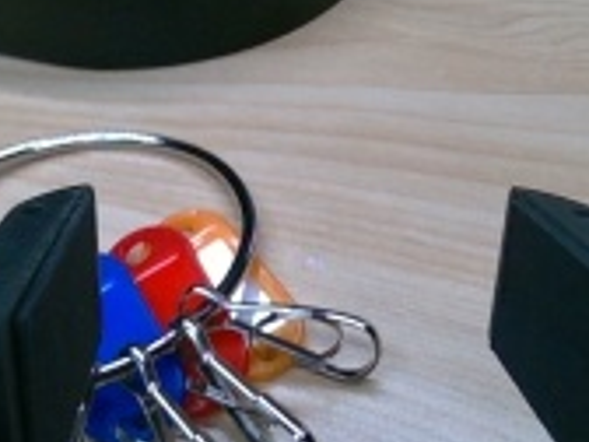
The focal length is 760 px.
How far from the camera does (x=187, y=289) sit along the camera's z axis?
14.9cm

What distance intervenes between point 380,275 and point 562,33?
108 millimetres

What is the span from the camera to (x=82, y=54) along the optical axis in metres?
0.22

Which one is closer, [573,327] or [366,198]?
[573,327]

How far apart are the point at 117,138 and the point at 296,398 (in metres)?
0.09

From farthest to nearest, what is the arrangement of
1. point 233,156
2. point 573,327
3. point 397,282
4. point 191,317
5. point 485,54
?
1. point 485,54
2. point 233,156
3. point 397,282
4. point 191,317
5. point 573,327

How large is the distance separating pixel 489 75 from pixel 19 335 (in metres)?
0.17

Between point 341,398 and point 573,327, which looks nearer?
point 573,327

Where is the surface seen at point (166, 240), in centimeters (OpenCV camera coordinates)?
(-2.8, 0.4, 16.5)

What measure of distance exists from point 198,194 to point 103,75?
6.1cm

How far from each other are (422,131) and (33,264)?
13.8cm

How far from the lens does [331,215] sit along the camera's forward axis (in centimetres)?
17.9

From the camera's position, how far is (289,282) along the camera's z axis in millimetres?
166

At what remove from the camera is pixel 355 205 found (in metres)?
0.18

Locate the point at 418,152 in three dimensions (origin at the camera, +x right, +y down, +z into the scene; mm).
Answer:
(31, -17, 193)

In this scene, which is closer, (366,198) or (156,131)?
(366,198)

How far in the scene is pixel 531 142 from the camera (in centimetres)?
19.5

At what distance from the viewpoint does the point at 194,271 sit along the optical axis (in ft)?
0.52

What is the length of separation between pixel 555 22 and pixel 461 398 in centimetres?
13.3

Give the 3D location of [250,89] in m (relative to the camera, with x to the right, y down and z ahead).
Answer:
(-0.013, -0.037, 0.214)

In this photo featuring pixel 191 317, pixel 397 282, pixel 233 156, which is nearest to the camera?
pixel 191 317

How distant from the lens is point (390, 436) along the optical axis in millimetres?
140

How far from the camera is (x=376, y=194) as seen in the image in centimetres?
18.3
